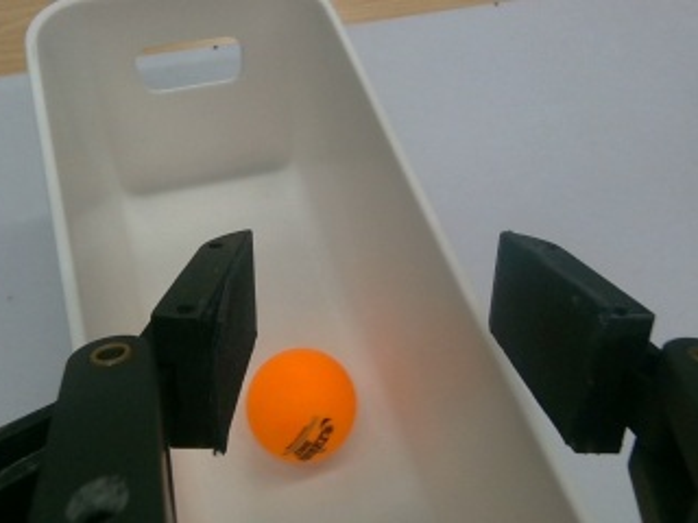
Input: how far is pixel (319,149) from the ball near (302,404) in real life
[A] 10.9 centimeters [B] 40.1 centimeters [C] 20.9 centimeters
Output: [A] 10.9 centimeters
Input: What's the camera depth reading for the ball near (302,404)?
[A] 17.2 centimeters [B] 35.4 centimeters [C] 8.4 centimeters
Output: [A] 17.2 centimeters
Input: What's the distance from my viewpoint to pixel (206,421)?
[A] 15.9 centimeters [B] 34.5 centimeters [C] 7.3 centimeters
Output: [C] 7.3 centimeters
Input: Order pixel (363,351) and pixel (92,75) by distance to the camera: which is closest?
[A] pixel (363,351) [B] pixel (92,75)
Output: [B] pixel (92,75)
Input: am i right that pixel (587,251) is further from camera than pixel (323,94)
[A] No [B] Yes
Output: [B] Yes
